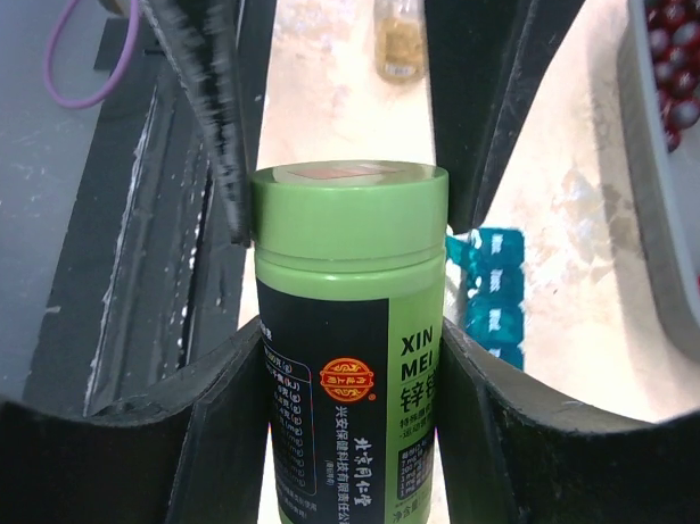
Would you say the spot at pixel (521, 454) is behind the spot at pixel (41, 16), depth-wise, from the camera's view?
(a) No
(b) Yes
(a)
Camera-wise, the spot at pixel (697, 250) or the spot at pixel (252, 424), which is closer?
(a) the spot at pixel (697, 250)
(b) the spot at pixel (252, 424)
(b)
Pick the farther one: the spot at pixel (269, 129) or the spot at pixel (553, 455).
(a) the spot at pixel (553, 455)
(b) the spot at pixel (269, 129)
(b)
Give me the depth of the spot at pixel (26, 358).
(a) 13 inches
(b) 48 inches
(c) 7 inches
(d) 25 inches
(a)
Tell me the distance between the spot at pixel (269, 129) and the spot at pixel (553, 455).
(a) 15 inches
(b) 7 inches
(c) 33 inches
(a)
